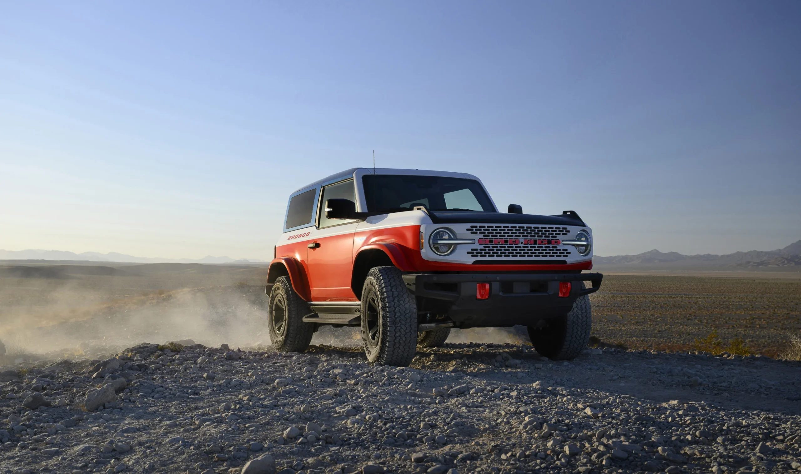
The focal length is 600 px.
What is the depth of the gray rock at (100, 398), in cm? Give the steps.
Edges: (84, 404), (114, 390)
Actual size ≈ 28.8 cm
Size in pixels = √((114 − 84)² + (404 − 390)²) = 33 px
Depth = focal length × actual size ÷ size in pixels = 600 × 28.8 ÷ 33 = 523.6 cm
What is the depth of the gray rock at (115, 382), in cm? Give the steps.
Edges: (105, 377), (126, 387)
Actual size ≈ 22.0 cm
Size in pixels = √((126 − 105)² + (387 − 377)²) = 23 px
Depth = focal length × actual size ÷ size in pixels = 600 × 22.0 ÷ 23 = 573.9 cm
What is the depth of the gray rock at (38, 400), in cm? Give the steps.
Edges: (22, 405), (50, 400)
Actual size ≈ 23.8 cm
Size in pixels = √((50 − 22)² + (405 − 400)²) = 28 px
Depth = focal length × actual size ÷ size in pixels = 600 × 23.8 ÷ 28 = 510.0 cm
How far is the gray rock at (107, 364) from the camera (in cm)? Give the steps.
Edges: (93, 367), (124, 363)
Actual size ≈ 35.8 cm
Size in pixels = √((124 − 93)² + (367 − 363)²) = 31 px
Depth = focal length × actual size ÷ size in pixels = 600 × 35.8 ÷ 31 = 692.9 cm
